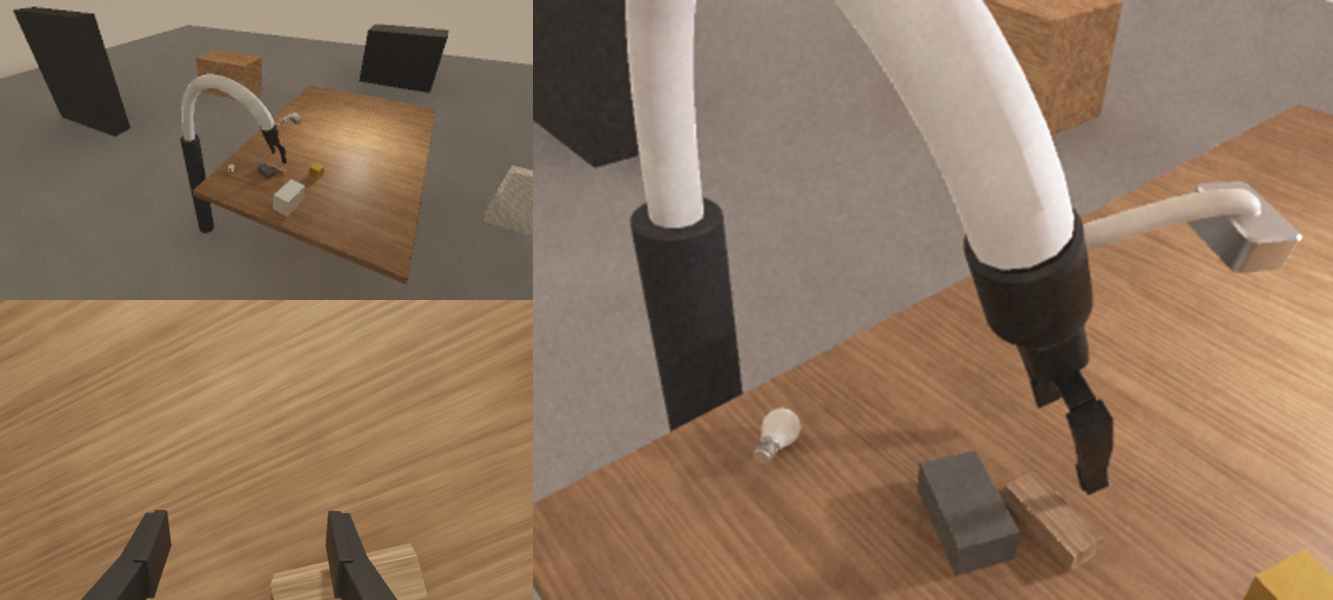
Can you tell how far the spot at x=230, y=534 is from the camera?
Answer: approximately 21.3 cm
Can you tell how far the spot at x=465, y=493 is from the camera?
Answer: approximately 19.4 cm
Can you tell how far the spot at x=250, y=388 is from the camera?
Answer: approximately 20.5 cm
